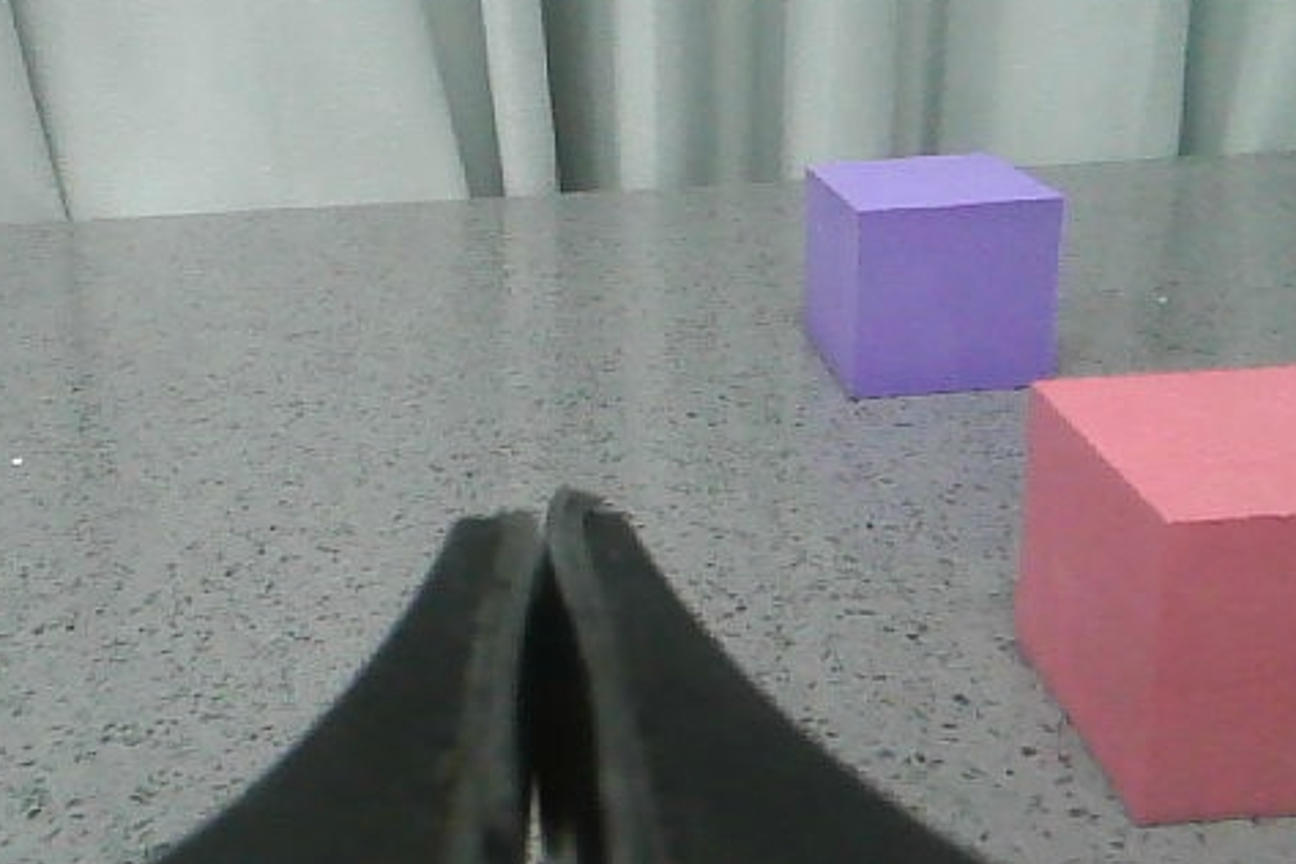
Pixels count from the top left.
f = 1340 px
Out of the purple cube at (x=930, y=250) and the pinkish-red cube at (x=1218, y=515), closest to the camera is the pinkish-red cube.
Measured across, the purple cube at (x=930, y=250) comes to 0.077 meters.
